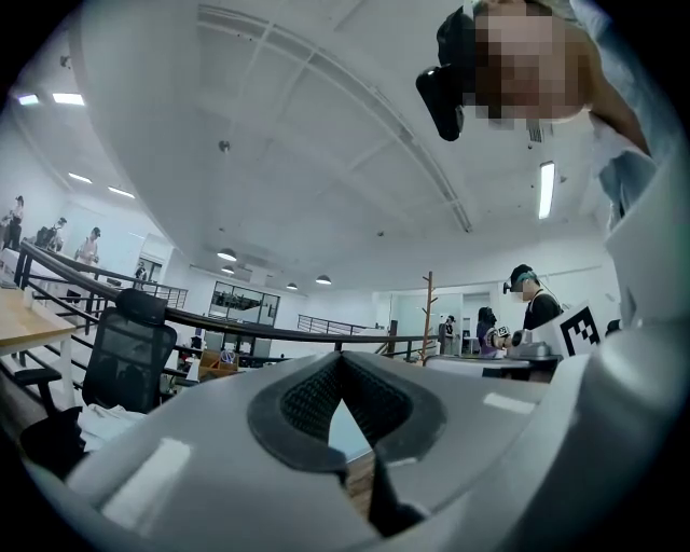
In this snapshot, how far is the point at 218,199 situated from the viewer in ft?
11.31

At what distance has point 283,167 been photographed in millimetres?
2726

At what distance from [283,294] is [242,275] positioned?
6.813ft

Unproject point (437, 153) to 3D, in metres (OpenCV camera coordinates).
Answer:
(1.405, -1.766, 1.886)

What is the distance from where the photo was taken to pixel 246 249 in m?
6.03

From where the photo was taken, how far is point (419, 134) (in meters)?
1.67

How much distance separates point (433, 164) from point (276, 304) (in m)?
7.59

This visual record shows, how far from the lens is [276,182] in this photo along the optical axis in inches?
122.24

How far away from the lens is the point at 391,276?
4795 mm

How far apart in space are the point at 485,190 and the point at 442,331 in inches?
125.60

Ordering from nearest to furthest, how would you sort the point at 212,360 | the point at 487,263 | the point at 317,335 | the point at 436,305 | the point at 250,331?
1. the point at 212,360
2. the point at 250,331
3. the point at 317,335
4. the point at 487,263
5. the point at 436,305

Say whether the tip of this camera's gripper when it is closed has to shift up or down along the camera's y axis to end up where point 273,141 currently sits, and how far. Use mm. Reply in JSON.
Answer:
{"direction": "up", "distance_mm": 2260}

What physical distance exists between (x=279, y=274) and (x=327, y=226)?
4053 mm

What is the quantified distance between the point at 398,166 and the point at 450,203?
1.27m

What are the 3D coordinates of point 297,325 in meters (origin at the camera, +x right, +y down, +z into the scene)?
(-2.051, 2.385, 7.026)

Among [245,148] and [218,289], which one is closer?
[245,148]

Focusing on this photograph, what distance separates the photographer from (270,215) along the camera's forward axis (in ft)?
13.62

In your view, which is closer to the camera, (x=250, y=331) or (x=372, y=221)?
(x=250, y=331)

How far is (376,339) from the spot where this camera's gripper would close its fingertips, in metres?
1.91

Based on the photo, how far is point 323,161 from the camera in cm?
256.1

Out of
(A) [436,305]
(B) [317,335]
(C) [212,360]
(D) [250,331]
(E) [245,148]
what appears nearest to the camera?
(C) [212,360]

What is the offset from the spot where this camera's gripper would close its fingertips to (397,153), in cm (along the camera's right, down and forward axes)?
(87.2, -196.2, 208.0)

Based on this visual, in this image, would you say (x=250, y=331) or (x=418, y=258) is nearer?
(x=250, y=331)

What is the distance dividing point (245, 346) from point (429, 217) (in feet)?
32.13

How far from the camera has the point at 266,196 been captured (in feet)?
11.50

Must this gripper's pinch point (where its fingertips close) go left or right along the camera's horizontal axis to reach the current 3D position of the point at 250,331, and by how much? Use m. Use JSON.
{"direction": "left", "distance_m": 0.654}

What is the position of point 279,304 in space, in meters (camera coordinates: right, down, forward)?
(-2.929, 1.505, 7.261)
